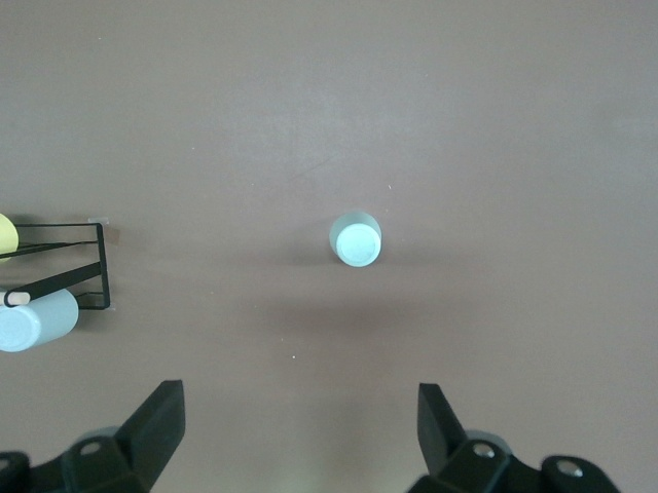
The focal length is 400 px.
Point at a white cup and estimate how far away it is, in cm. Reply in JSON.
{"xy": [33, 324], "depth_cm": 45.6}
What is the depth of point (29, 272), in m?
0.597
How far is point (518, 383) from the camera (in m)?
0.625
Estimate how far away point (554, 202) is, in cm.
57.7
